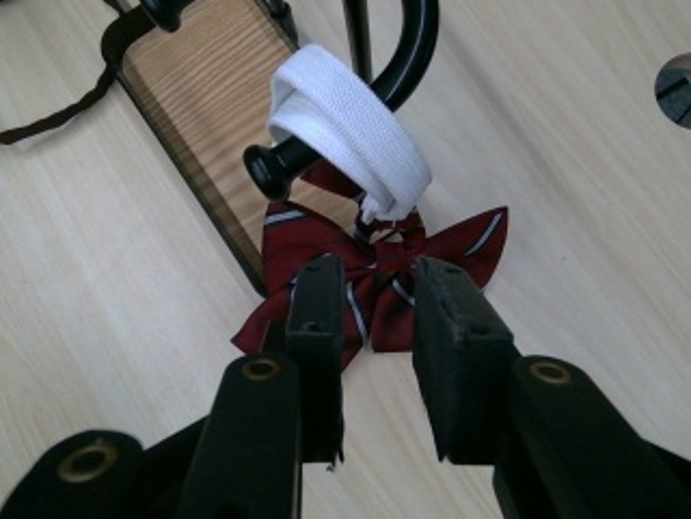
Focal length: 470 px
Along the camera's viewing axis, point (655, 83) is 296 mm out.
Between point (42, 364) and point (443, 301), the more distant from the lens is point (42, 364).
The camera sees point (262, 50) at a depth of 290 mm.
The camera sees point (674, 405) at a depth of 274 mm.
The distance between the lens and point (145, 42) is 293 mm.
